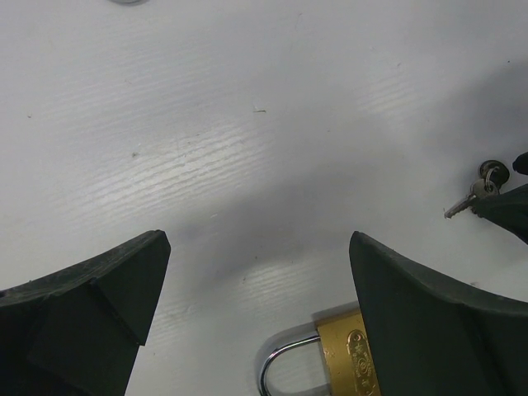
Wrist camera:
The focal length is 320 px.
Input: Please say distance from gripper finger tip until the silver key at x=481, y=191. Report lengths in mm.
Output: About 194mm.
Input: You're trying to reach the padlock at x=341, y=334. Move left or right?
Output: Right.
